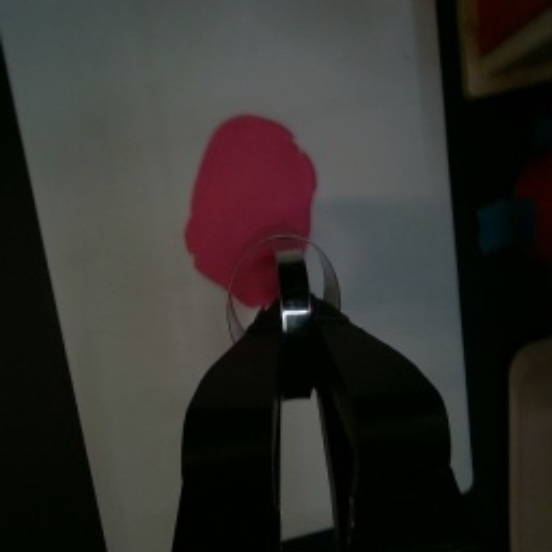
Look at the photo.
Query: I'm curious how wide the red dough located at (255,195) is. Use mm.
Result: roughly 79 mm
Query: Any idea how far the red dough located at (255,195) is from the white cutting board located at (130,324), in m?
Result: 0.11 m
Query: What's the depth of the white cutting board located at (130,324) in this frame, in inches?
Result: Maybe 9 in.
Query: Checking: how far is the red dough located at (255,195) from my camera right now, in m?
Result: It's about 0.22 m away.
